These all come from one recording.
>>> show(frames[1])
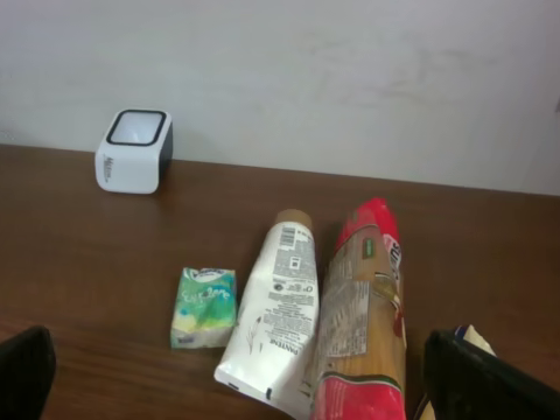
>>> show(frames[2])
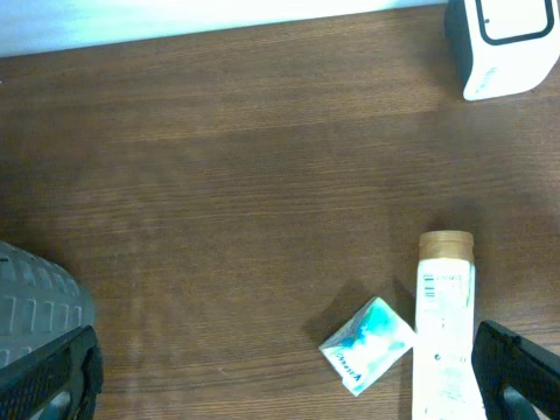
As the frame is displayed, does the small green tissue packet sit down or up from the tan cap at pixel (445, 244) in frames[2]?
Down.
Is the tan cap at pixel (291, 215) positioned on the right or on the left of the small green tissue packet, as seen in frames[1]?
Right.
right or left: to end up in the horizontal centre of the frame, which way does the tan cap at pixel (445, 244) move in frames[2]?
Left.
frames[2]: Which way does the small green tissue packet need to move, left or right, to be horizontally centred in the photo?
Left.
